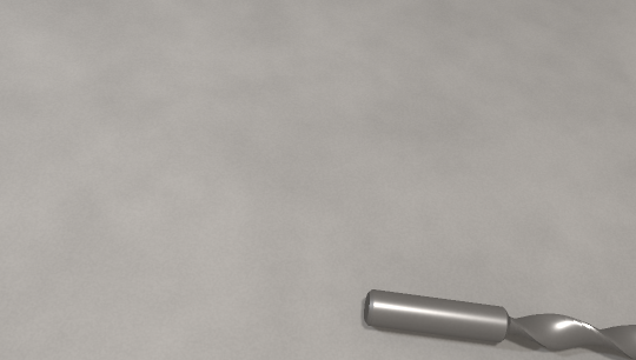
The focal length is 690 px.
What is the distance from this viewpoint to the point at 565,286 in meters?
0.223

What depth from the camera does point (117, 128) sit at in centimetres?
23.7

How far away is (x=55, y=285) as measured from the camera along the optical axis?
197mm

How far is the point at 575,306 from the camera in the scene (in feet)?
0.718

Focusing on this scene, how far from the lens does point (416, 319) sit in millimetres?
197

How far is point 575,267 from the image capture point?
0.229 meters

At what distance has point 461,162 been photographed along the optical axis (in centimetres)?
25.1

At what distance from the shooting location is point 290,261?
0.701ft

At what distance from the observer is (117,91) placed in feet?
0.815

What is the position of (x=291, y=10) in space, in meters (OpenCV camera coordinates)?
(-0.011, -0.072, 0.294)
